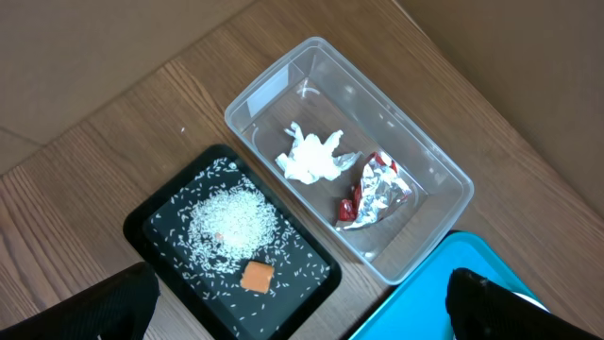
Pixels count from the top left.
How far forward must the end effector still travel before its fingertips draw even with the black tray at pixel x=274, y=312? about 239 mm
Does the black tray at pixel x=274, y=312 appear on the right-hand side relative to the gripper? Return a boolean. false
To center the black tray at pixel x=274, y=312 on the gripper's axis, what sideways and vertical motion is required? left: 42 mm; down: 309 mm
